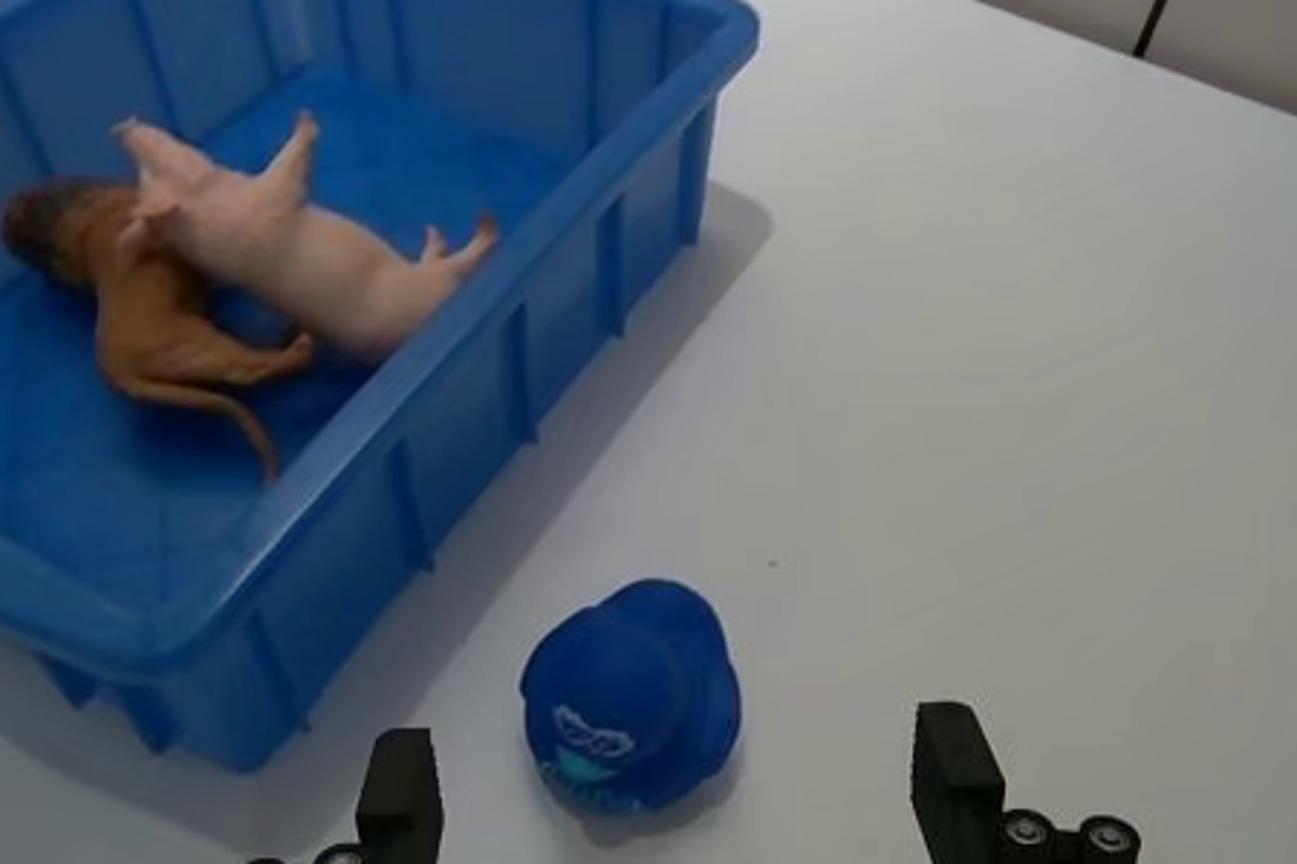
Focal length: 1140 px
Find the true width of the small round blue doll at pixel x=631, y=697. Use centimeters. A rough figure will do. The small round blue doll at pixel x=631, y=697: about 5 cm.
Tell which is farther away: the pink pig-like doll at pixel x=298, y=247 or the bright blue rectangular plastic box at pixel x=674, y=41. The bright blue rectangular plastic box sits farther back.
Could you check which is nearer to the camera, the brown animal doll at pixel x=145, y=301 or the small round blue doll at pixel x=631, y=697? The small round blue doll is closer to the camera.
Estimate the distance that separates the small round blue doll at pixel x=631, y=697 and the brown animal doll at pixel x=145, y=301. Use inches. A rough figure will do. Approximately 6 in.
